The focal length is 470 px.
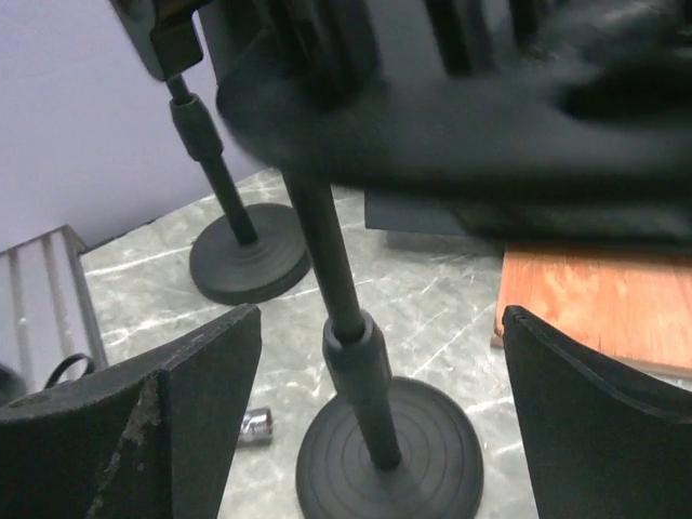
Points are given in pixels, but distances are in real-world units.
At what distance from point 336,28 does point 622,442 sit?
0.262 feet

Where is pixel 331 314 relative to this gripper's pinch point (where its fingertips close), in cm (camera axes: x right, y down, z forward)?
(-1.6, 0.1, 1.2)

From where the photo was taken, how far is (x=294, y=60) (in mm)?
88

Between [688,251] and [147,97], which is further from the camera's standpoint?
[147,97]

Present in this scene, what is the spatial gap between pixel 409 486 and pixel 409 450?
0.065ft

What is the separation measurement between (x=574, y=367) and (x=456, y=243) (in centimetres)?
30.9

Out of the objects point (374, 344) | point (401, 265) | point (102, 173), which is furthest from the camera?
point (102, 173)

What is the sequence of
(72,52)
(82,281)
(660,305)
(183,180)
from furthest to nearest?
(183,180) → (82,281) → (72,52) → (660,305)

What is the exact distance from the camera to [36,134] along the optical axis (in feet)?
1.430

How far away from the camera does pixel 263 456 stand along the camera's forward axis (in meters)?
0.301

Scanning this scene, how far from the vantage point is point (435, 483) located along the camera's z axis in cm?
25.6

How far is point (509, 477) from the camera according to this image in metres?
0.261

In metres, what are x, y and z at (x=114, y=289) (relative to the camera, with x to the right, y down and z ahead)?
(-0.198, 0.026, 0.427)

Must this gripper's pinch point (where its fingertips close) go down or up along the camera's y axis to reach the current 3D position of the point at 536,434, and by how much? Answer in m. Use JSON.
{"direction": "down", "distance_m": 0.025}

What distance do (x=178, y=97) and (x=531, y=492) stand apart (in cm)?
32.0

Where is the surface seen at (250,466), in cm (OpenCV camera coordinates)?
(-5.8, 12.8, 29.8)

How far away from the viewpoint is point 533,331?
11.4 centimetres

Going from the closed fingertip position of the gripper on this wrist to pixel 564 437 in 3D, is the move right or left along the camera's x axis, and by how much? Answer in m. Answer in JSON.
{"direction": "right", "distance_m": 0.033}

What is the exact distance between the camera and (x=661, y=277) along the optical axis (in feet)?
1.032

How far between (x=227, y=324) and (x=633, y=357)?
268 mm

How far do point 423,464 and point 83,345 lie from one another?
0.280 metres

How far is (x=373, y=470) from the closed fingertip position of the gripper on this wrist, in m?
0.157

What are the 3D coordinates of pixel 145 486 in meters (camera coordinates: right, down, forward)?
(-0.036, 0.041, 0.089)

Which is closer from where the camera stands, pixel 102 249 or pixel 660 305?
pixel 660 305

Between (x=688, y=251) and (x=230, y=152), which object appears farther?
(x=230, y=152)

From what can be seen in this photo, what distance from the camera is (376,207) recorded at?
367mm

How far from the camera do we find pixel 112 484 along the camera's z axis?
0.079 meters
